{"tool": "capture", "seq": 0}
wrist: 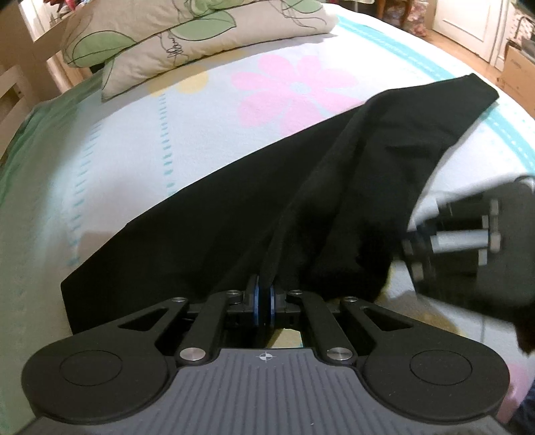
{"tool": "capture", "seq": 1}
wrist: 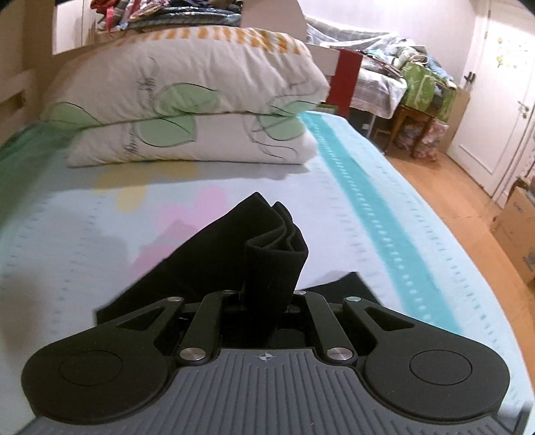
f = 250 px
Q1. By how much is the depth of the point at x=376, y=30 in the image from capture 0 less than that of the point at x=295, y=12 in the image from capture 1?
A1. 146 mm

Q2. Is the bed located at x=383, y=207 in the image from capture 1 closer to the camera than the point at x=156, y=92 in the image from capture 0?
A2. no

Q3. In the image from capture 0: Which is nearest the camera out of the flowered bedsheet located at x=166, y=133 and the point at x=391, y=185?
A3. the point at x=391, y=185

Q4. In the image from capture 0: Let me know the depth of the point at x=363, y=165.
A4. 223 mm

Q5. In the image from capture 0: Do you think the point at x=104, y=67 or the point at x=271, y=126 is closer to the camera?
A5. the point at x=271, y=126

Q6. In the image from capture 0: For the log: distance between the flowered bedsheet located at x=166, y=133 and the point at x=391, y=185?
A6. 295 mm

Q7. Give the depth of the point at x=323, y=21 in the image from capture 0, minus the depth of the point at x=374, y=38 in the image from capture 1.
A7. -919 mm

